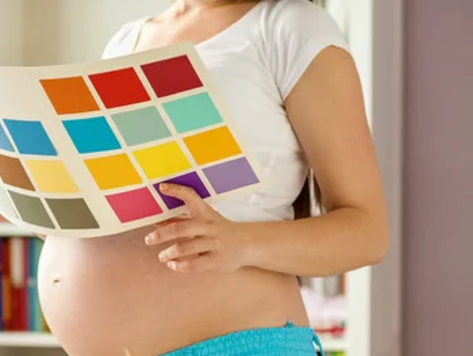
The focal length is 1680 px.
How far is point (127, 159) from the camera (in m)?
1.898
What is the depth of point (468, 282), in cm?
394.3
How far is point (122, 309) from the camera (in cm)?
216.5
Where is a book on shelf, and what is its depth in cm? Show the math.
Pixel: (18, 284)
Edge pixels: (16, 237), (19, 330)
Size in the image = √((19 - 16)² + (330 - 237)²) = 93 px
True size ≈ 21.9 cm
Depth = focal length · true size / size in the image = 1680 · 21.9 / 93 = 395.6 cm
